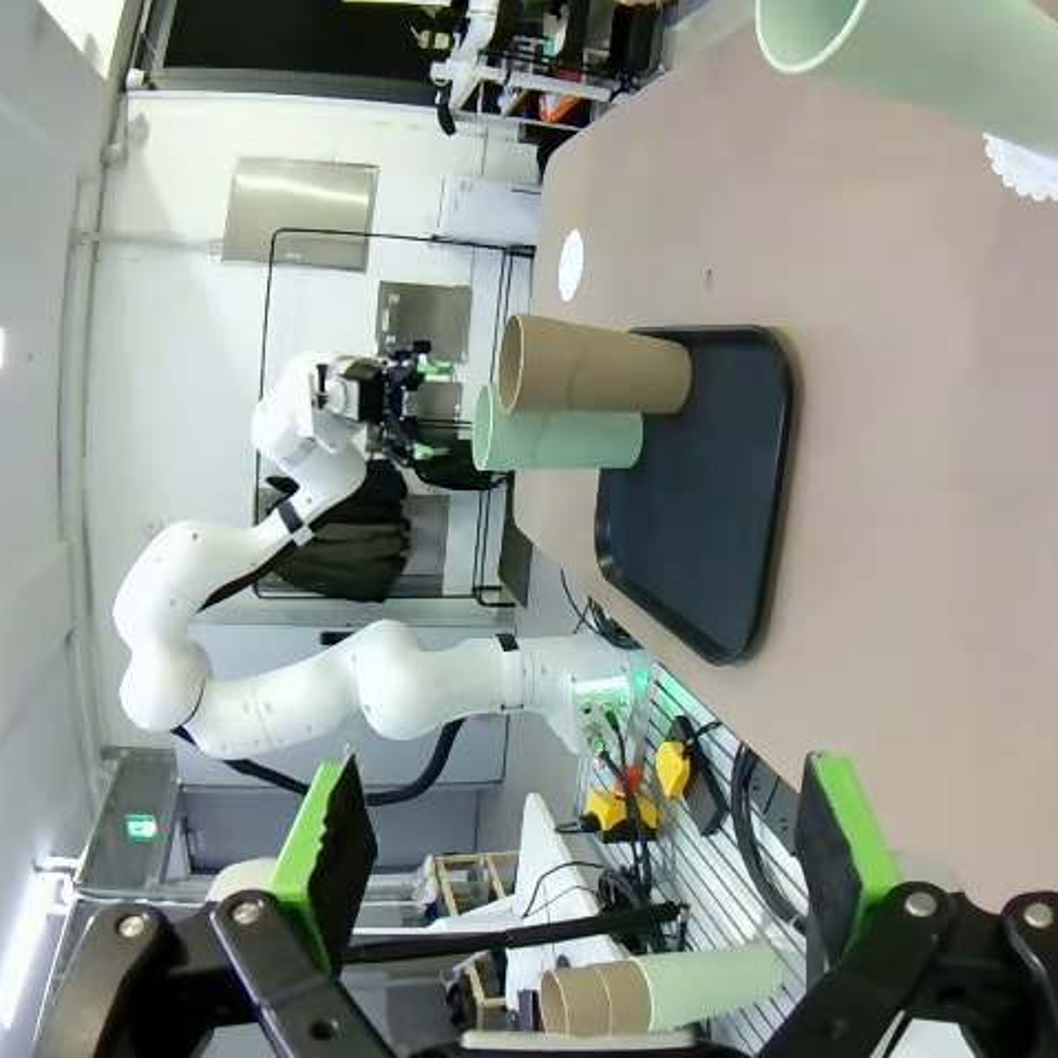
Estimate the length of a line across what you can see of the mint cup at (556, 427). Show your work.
Actual size ≈ 16.9 cm
Edge pixels: (473, 427), (641, 427)
Size in pixels = 641 - 473 = 168 px
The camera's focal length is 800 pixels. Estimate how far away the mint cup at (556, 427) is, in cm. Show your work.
Distance = focal length × actual size / size in pixels = 800 × 16.9 / 168 = 80.5 cm
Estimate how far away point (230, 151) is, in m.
3.721
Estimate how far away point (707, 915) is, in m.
0.919
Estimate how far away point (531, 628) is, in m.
4.324
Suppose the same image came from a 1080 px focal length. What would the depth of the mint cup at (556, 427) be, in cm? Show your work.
Distance = focal length × actual size / size in pixels = 1080 × 16.9 / 168 = 108.6 cm
